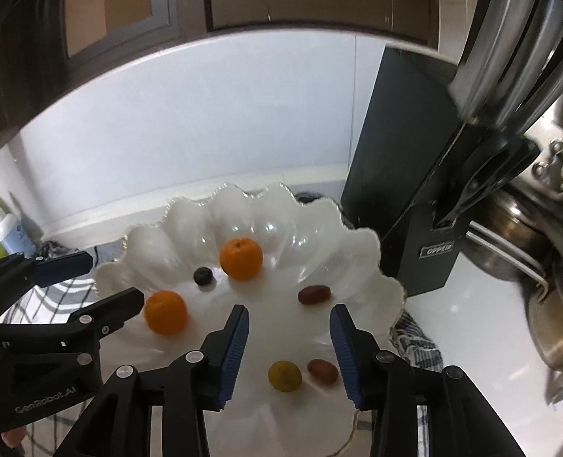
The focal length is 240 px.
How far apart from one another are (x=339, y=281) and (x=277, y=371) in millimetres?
104

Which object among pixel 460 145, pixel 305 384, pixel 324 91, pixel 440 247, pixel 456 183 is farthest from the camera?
pixel 324 91

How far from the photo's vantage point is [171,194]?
1.052 ft

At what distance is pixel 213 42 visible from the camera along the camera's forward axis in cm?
20.4

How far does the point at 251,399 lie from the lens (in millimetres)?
163

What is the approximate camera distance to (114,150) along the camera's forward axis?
0.263 metres

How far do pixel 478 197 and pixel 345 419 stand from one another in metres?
0.183

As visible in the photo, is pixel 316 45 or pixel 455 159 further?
pixel 316 45

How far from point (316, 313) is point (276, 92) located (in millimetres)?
249

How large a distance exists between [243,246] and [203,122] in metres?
0.161

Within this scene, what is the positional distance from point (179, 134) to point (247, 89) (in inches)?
3.99

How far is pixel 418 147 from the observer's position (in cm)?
13.9

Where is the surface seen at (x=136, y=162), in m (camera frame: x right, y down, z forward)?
(-0.198, -0.093, 0.283)

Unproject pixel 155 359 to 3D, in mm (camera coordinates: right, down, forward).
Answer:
(-123, 123, 187)

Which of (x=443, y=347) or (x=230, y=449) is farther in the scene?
(x=443, y=347)

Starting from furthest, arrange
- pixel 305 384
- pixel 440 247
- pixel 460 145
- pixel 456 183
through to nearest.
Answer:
pixel 440 247 > pixel 305 384 > pixel 456 183 > pixel 460 145

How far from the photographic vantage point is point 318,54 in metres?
0.229

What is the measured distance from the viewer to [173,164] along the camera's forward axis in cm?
29.9

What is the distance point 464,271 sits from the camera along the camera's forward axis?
0.248 metres

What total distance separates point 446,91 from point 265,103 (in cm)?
21.1

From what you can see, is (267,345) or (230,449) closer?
(230,449)

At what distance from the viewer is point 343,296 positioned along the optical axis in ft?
0.711

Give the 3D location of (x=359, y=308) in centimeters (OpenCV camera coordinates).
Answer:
(6.7, 6.8, 19.3)
